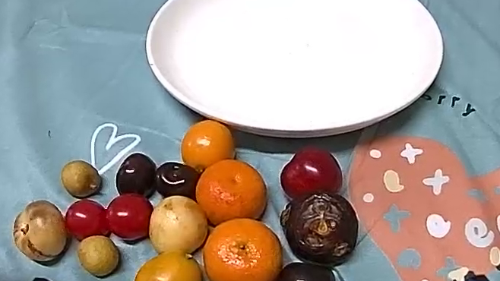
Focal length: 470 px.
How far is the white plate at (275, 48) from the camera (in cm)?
40.1
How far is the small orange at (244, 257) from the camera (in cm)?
26.2
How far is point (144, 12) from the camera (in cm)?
47.3
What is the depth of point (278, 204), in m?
0.31
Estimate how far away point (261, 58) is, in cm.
41.1
